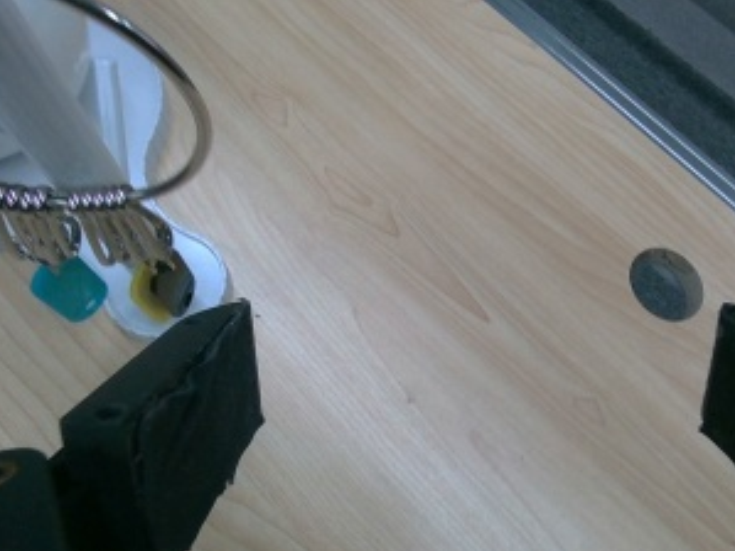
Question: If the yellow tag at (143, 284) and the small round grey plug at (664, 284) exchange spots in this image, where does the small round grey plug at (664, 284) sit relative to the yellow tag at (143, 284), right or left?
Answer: left

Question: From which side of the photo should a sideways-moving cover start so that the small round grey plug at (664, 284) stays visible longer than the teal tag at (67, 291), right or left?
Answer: left

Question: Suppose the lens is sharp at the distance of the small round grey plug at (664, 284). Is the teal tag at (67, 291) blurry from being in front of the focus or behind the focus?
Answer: in front of the focus

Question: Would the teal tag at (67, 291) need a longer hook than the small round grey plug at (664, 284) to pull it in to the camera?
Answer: no

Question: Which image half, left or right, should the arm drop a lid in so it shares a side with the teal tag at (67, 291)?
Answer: left

